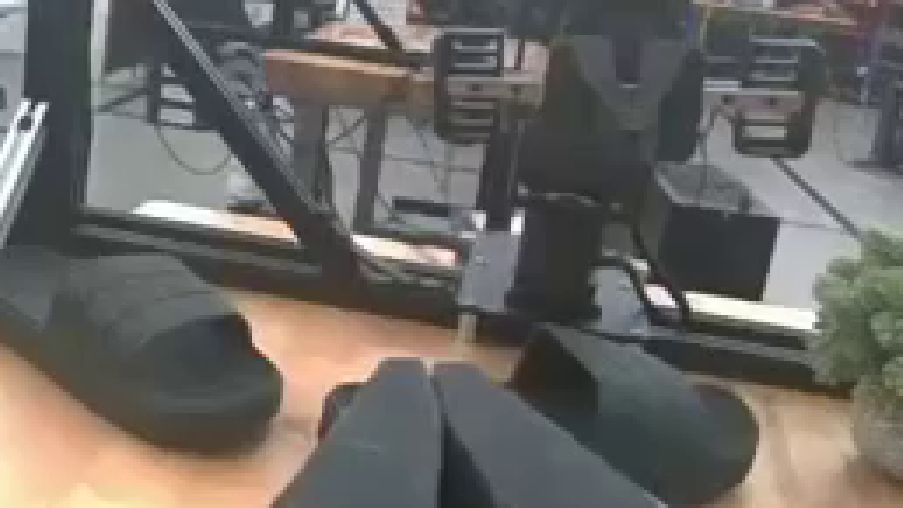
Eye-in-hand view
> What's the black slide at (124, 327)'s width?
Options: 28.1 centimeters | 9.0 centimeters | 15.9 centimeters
9.0 centimeters
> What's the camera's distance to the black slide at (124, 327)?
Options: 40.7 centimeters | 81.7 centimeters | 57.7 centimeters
57.7 centimeters
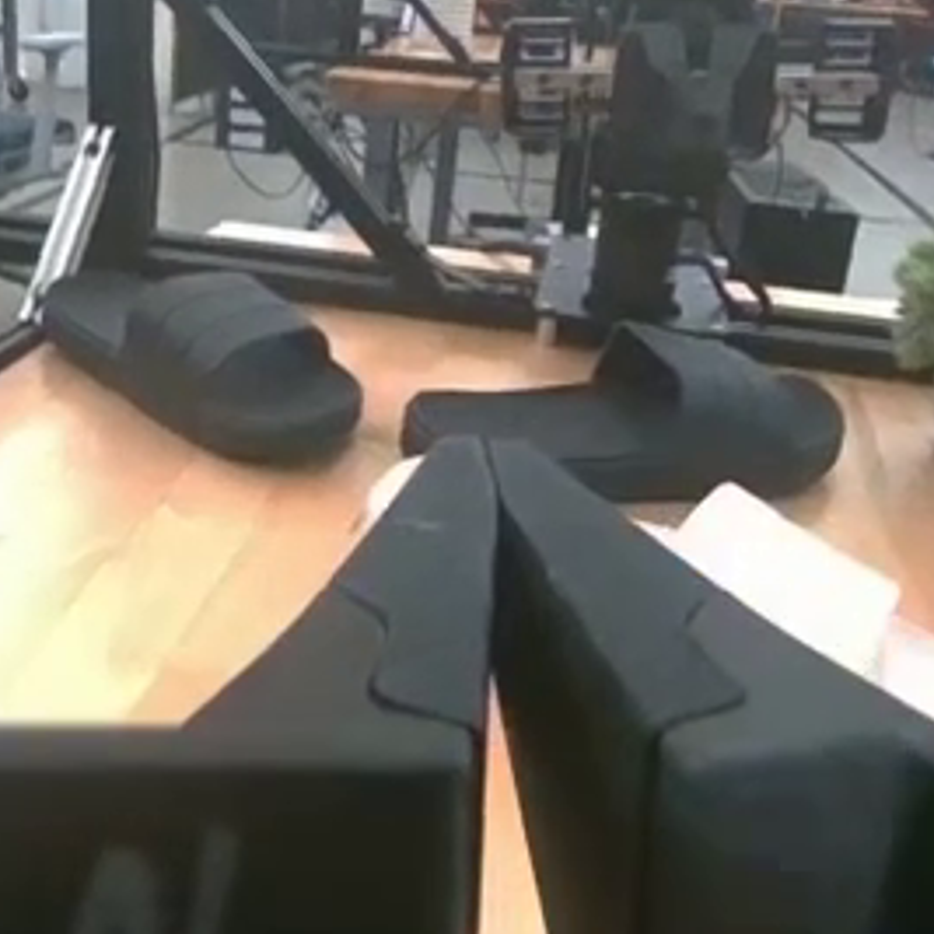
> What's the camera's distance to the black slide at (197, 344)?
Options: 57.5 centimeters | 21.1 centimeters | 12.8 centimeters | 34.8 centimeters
57.5 centimeters
